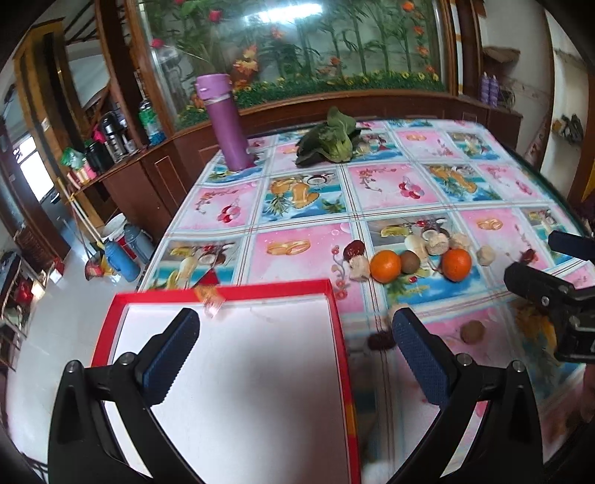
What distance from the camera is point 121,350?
0.189 m

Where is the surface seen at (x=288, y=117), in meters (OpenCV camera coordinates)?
(-0.038, -0.684, 1.094)

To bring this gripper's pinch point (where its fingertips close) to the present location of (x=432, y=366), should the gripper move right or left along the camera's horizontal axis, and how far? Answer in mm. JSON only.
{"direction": "right", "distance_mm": 51}

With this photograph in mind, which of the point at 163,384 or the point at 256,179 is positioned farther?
the point at 256,179

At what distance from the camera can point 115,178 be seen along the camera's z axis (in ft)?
3.583

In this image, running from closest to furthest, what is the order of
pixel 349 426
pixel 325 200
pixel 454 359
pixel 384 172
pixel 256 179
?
pixel 454 359 → pixel 349 426 → pixel 325 200 → pixel 384 172 → pixel 256 179

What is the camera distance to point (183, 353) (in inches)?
3.29

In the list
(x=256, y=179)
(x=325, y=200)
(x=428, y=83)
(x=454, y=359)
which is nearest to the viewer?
(x=454, y=359)

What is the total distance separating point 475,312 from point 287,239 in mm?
235

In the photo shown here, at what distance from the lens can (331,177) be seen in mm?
372

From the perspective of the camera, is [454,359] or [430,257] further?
[430,257]

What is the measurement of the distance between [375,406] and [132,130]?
5.427 ft

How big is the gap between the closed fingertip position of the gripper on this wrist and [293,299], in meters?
0.088

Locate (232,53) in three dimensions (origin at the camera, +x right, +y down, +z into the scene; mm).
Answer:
(-330, -1020, 863)

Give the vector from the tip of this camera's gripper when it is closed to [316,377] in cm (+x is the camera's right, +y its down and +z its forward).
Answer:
(1.8, 7.2, 3.3)

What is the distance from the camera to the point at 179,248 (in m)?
0.305

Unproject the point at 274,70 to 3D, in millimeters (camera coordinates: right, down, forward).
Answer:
(-113, -963, 989)

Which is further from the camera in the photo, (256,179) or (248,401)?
(256,179)

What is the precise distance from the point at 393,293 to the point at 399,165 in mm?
266

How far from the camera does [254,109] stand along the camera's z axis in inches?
41.57

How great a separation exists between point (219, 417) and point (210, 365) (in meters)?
0.050

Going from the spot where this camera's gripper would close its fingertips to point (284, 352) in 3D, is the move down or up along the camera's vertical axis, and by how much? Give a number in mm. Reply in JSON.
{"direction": "down", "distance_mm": 58}

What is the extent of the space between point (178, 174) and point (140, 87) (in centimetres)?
71.7

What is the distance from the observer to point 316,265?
0.251 metres

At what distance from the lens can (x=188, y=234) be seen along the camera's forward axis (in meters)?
0.326

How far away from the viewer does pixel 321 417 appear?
13.8 cm

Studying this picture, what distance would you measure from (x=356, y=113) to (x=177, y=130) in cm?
105.6
